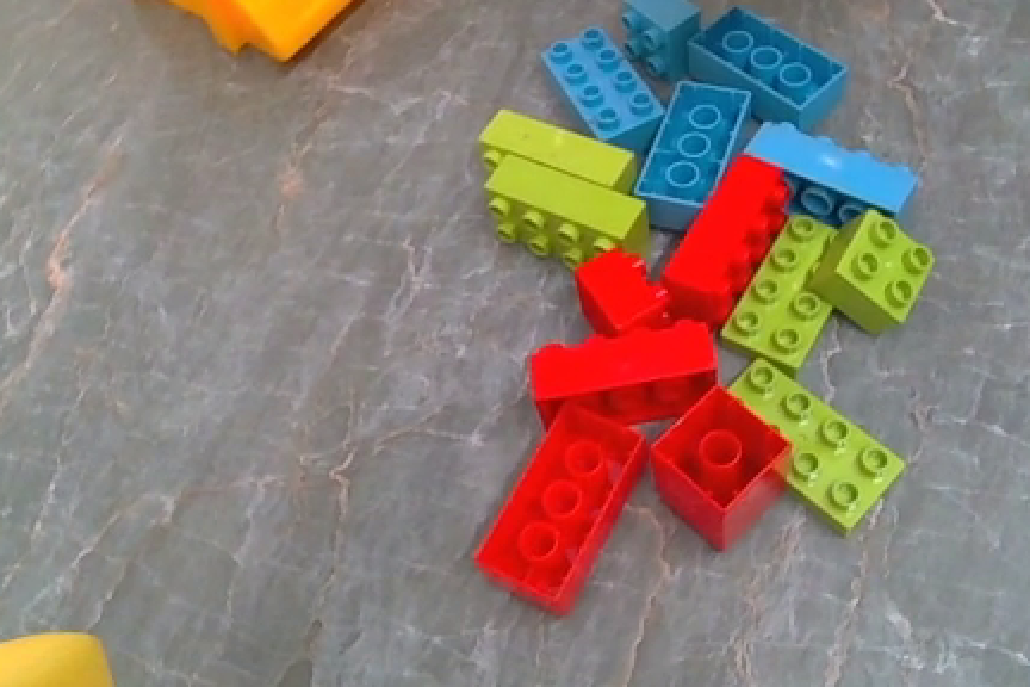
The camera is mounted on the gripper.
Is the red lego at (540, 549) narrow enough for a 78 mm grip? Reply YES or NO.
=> YES.
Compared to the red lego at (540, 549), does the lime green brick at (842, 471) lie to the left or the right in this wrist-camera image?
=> Right.
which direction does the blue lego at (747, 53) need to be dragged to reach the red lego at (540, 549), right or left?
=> Left.
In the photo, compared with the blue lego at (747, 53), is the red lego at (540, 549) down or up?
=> Down.
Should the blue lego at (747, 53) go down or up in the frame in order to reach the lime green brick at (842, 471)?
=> Down.
